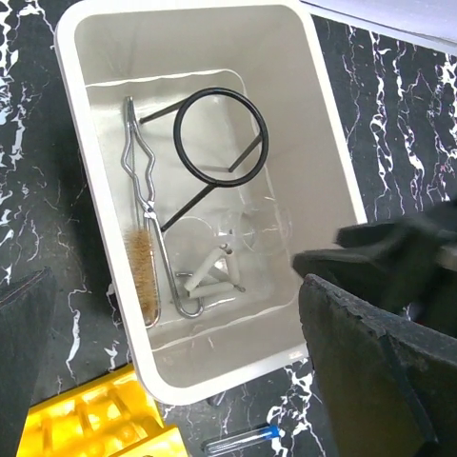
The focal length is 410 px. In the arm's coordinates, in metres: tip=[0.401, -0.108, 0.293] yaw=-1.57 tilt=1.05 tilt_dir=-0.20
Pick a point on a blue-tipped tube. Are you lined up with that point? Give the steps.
Blue-tipped tube: pixel (243, 440)
Where the gripper would land if lowered straight down: (112, 285)
Gap right in the picture ~ 0.169 m
Gap up in the picture ~ -0.163 m
Picture right, in the arm's axes = (cos(yaw), sin(yaw)) = (cos(-1.57), sin(-1.57)) = (0.001, -1.000)
Picture up, in the arm's axes = (-sin(yaw), cos(yaw)) = (1.000, 0.001)
Move = gap right * picture right + gap up * picture up = 0.169 * (0.001, -1.000) + (-0.163) * (1.000, 0.001) = (-0.163, -0.169) m
New position = tip + move = (0.401, -0.108) + (-0.163, -0.169) = (0.238, -0.277) m
Length of the move = sqrt((-0.163)**2 + (-0.169)**2) = 0.235 m
Lined up (within 0.02 m)? 0.235 >= 0.02, so no
